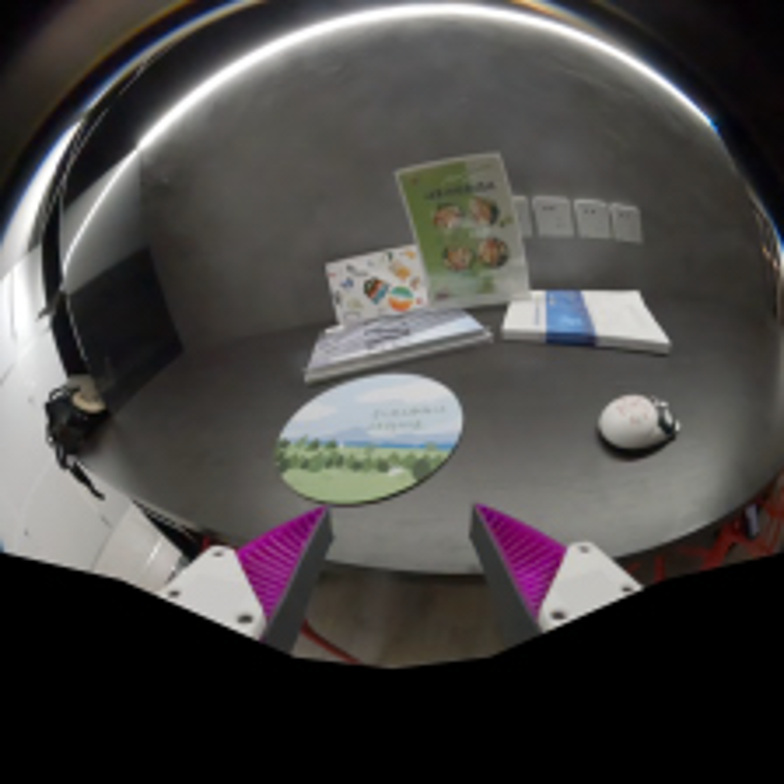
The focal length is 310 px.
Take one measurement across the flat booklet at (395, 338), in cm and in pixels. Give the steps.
Real size ≈ 31.0 cm
Edges: (308, 358), (475, 320)
Size in the image = √((475 − 308)² + (358 − 320)²) = 171 px
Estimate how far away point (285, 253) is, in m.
0.694
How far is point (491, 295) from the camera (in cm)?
58.2
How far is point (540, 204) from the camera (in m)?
0.510
